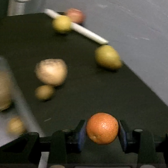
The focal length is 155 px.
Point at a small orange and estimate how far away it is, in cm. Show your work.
Pixel: (102, 131)
Endpoints: (102, 112), (102, 144)
Span in the image = 144 - 112 = 32 px
True span ≈ 2.9 cm
Distance = focal length · true span / span in the image = 155 · 2.9 / 32 = 14.0 cm
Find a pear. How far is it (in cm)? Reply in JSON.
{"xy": [107, 57], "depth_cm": 36.9}
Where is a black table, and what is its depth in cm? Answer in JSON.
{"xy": [101, 96], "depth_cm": 33.2}
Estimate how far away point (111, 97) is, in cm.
34.2
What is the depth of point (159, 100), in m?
0.41
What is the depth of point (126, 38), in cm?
43.5
